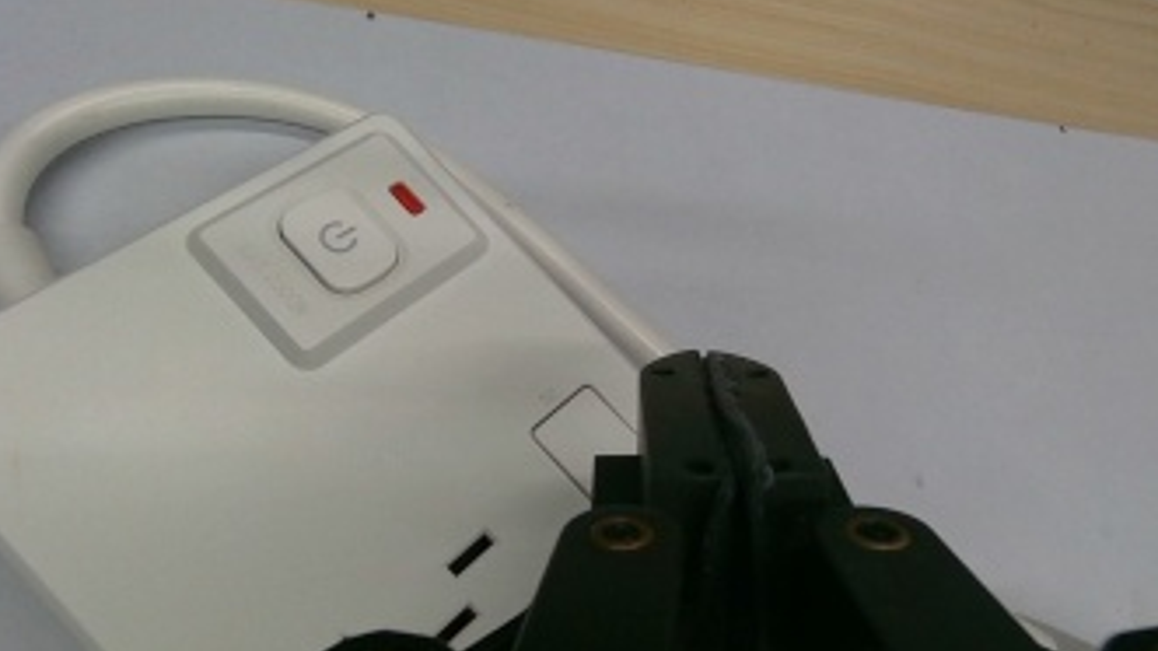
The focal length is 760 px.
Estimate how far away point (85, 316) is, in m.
0.109
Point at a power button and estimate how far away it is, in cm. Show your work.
Pixel: (337, 239)
Opposite edges: (304, 201), (376, 282)
Apparent span = sqrt((376 - 304)^2 + (282 - 201)^2) = 108 px
True span ≈ 1.8 cm
Distance = focal length * true span / apparent span = 760 * 1.8 / 108 = 12.7 cm
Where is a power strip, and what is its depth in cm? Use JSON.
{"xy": [267, 435], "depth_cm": 11.1}
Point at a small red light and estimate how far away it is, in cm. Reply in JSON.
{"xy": [400, 190], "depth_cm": 12.8}
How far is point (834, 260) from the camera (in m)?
0.186
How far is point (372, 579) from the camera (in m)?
0.109
